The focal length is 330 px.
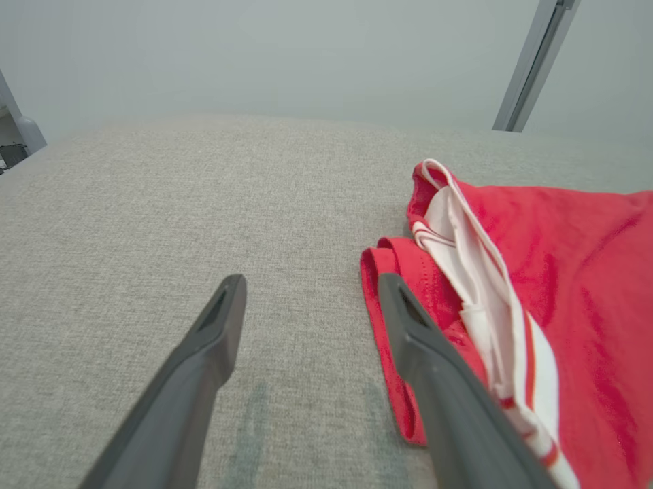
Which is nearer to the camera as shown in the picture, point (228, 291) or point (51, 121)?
point (228, 291)

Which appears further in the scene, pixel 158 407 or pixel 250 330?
pixel 250 330

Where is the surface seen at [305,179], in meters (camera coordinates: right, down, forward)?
(-0.016, -0.051, 0.263)

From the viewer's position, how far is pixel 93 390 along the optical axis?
13.5cm

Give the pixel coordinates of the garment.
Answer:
[599,305]

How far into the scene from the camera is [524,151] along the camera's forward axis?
1.075 ft

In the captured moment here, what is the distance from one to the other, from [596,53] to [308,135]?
0.587 metres

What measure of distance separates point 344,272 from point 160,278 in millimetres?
102

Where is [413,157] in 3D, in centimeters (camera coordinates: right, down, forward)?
(7.8, -7.7, 30.2)

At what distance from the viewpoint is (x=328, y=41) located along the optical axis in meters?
0.574

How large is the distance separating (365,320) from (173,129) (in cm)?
30.8

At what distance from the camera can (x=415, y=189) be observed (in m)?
0.206

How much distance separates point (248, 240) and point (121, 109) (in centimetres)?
62.8

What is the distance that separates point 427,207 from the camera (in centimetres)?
20.1

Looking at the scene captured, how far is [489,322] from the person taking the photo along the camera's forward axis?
131mm

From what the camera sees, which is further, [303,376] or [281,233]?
[281,233]

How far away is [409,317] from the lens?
0.085 meters

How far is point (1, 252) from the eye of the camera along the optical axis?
0.650 ft
